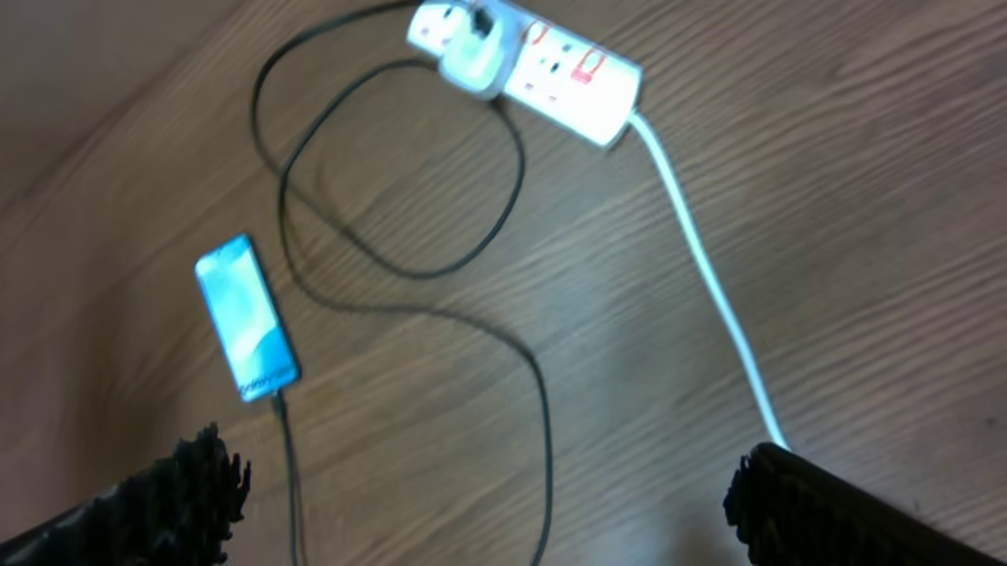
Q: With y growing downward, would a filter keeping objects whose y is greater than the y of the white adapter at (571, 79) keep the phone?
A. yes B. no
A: A
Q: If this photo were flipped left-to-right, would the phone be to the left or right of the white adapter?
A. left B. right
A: B
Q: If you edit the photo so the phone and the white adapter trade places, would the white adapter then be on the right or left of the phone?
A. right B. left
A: B
